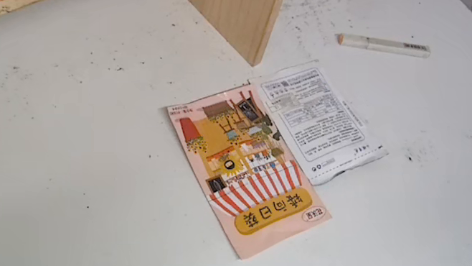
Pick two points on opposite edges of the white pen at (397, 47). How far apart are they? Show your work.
Real size ≈ 13.3 cm
Edges: (337, 38), (430, 52)
Size in the image = √((430 − 337)² + (52 − 38)²) = 94 px
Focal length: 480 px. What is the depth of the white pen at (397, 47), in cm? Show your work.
Distance from the camera = focal length × real size ÷ size in the image = 480 × 13.3 ÷ 94 = 67.9 cm
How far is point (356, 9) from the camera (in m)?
0.68
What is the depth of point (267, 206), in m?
0.49
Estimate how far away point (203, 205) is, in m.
0.48
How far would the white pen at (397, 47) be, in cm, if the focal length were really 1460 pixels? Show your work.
Distance from the camera = focal length × real size ÷ size in the image = 1460 × 13.3 ÷ 94 = 206.6 cm
